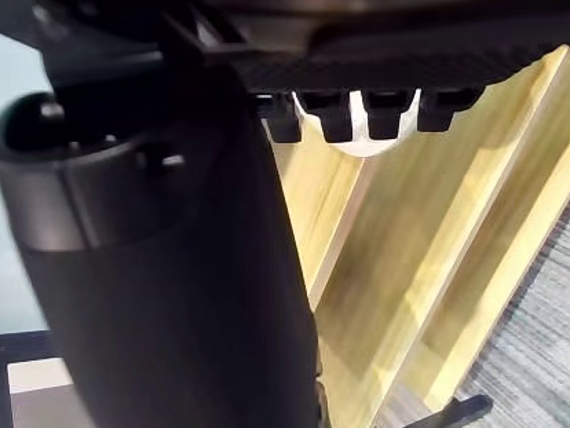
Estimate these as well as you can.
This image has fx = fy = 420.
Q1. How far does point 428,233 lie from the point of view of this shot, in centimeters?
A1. 38.1 cm

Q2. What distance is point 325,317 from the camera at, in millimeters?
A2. 464 mm

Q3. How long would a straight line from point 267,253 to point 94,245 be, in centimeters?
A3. 2.3 cm

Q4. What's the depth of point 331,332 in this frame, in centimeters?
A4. 45.6 cm

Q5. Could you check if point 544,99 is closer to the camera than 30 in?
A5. Yes

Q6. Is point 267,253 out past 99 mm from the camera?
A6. No

